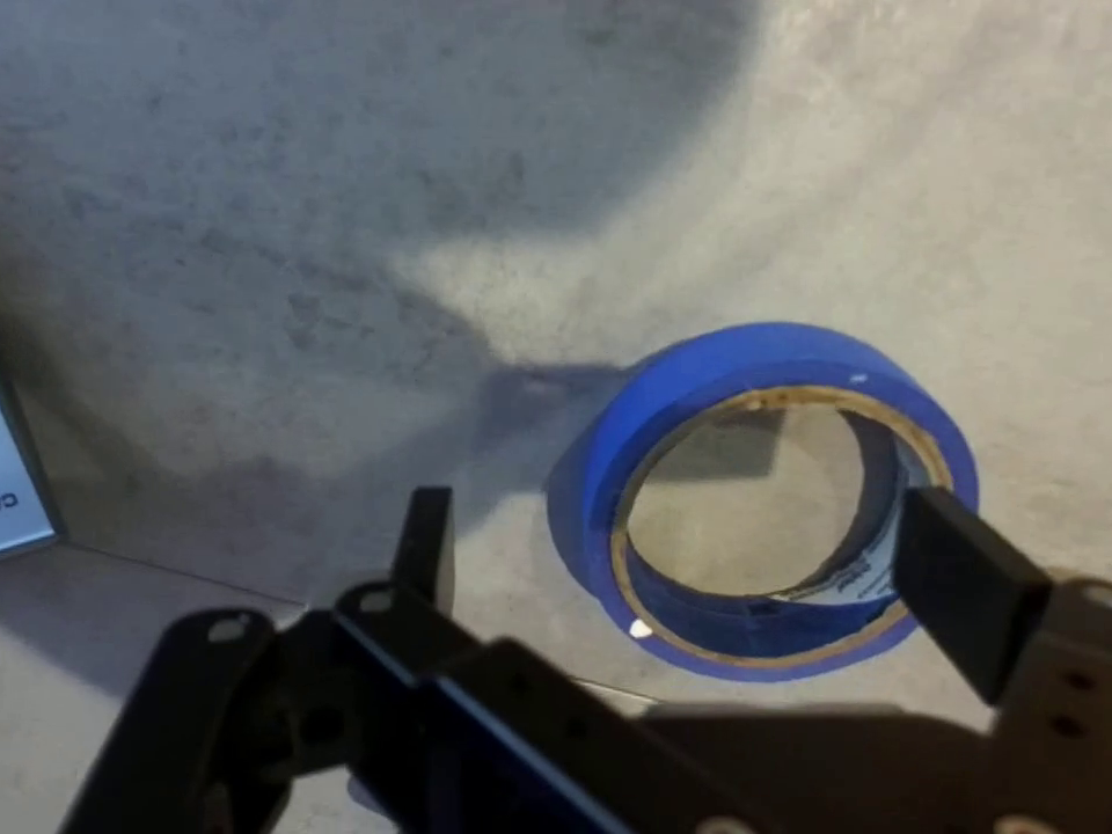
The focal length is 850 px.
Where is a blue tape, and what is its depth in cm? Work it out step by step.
Position in the image: (785, 635)
Edge pixels: (681, 665), (851, 338)
Apparent size = √((851 - 681)² + (665 - 338)²) = 369 px
True size ≈ 9.1 cm
Distance = focal length × true size / apparent size = 850 × 9.1 / 369 = 21.0 cm
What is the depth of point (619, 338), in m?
0.205
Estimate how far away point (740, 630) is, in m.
0.226
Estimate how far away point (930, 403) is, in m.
0.185
